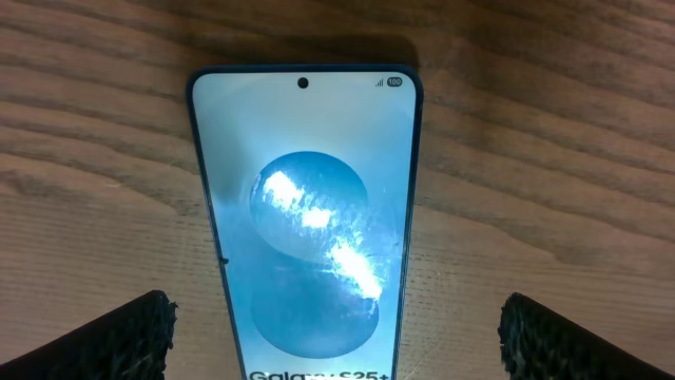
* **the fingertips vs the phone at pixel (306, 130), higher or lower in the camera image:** Lower.
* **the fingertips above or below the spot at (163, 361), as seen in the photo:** Above.
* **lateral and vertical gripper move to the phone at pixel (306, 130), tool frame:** Left 0.4 inches / up 1.6 inches.
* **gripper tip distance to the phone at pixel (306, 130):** 2.3 inches.
